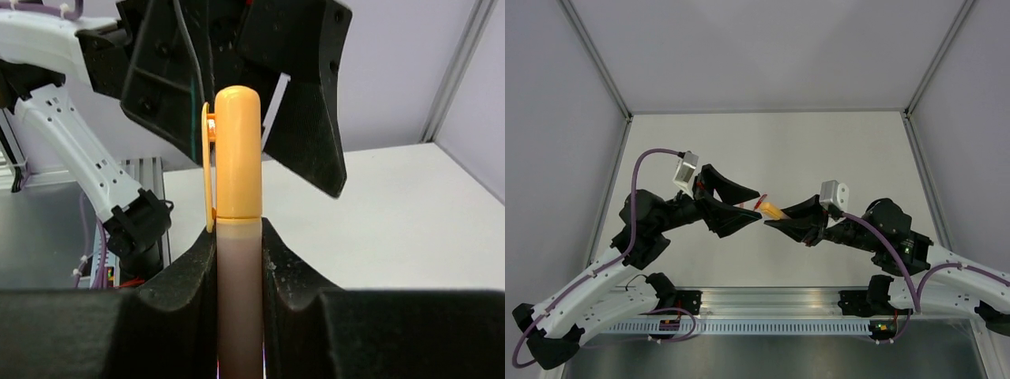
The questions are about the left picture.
the cap at (236, 155) depth - 106 mm.
nearer the camera, the pen at (239, 306) or point (247, 15) - The pen at (239, 306).
closer to viewer point (222, 244) vs point (468, 246) - Point (222, 244).
